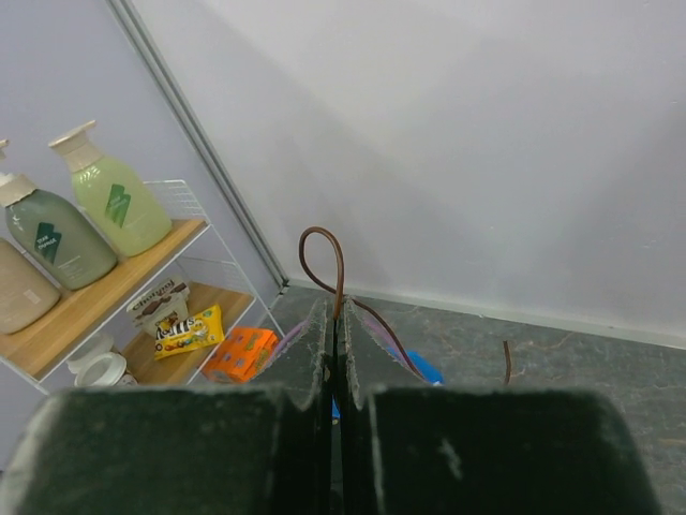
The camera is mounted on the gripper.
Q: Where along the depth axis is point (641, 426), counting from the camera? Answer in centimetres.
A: Approx. 59.0 centimetres
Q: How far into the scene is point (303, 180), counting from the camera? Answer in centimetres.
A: Approx. 88.6 centimetres
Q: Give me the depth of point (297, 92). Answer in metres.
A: Approx. 0.740 metres
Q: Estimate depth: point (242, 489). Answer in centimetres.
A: Approx. 3.2 centimetres
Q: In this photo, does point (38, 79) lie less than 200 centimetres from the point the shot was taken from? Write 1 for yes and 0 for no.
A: 1
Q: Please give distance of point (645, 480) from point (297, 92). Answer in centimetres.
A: Approx. 78.1 centimetres
